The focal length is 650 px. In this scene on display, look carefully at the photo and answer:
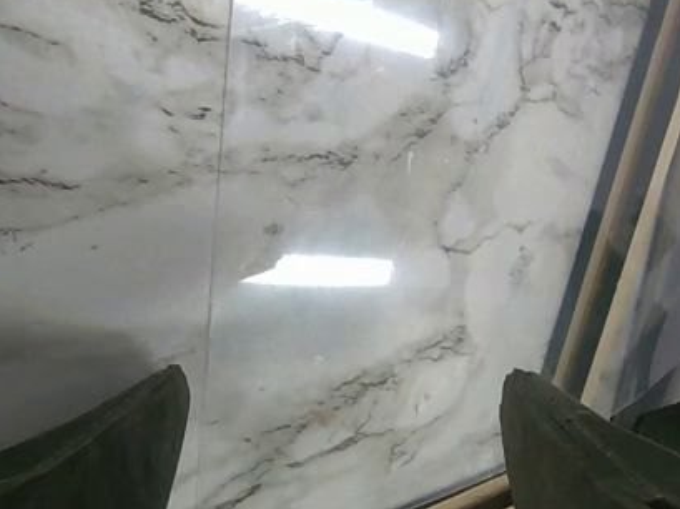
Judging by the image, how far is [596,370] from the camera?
29.4 cm

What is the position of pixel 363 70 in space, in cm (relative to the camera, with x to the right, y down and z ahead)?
(0.6, -4.7, 17.3)

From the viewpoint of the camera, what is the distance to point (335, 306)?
192 mm

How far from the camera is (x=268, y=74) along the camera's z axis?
154 millimetres

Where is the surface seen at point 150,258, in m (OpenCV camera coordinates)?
(-0.042, 0.001, 0.147)

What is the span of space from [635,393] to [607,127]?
203mm

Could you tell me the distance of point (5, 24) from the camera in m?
0.117

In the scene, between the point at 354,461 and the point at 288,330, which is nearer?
the point at 288,330

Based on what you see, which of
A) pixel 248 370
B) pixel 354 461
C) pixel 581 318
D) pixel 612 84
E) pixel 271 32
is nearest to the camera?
pixel 271 32

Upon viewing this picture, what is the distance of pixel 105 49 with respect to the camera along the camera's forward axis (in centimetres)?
12.9

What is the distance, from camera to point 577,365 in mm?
293

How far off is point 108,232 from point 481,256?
0.456ft

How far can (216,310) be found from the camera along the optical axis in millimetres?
163

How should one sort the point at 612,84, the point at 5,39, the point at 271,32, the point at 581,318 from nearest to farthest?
the point at 5,39 < the point at 271,32 < the point at 612,84 < the point at 581,318

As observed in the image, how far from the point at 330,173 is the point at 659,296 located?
27.3cm

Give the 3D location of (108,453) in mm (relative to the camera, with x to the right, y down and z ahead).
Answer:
(-36, 31, 102)

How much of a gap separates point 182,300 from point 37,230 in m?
0.037

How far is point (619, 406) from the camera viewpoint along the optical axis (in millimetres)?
383

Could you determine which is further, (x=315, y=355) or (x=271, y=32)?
(x=315, y=355)

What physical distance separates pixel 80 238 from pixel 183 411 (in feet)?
0.141

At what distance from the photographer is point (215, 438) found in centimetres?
17.5

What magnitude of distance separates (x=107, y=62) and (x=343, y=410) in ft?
0.411

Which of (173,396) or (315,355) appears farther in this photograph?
(315,355)
